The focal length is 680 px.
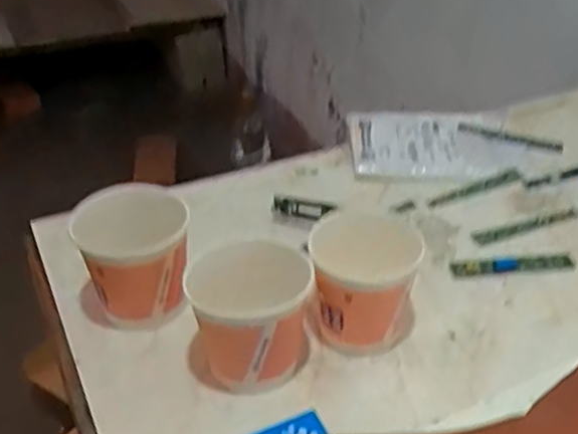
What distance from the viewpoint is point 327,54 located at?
5.202ft

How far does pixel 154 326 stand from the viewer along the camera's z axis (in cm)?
44.1

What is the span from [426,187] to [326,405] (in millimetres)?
246

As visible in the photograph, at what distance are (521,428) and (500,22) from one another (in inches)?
31.73

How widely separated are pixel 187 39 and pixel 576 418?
192.5 centimetres

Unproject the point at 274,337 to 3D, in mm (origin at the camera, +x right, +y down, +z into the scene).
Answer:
(-8, 68, 383)

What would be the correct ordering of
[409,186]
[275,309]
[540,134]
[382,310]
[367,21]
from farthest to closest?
[367,21] > [540,134] > [409,186] > [382,310] > [275,309]

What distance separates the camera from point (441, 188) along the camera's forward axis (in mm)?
567

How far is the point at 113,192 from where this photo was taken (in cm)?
44.1

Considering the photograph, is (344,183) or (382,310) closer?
(382,310)

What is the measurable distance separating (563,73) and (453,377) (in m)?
0.64

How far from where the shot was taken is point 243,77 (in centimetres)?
192.6

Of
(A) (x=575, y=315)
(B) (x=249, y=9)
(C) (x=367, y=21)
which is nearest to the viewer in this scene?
(A) (x=575, y=315)

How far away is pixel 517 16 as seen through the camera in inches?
37.58

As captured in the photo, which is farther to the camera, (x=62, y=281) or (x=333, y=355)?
(x=62, y=281)

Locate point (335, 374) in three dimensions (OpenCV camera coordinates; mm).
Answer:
(29, 97, 413)

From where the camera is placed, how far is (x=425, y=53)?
1.22 metres

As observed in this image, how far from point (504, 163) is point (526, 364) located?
0.24 m

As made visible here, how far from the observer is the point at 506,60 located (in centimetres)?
98.9

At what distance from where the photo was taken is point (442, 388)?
39.6 centimetres

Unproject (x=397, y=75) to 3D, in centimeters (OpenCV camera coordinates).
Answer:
(21.3, -27.7, 132.2)

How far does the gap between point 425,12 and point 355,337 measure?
3.015ft

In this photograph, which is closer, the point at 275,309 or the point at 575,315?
the point at 275,309
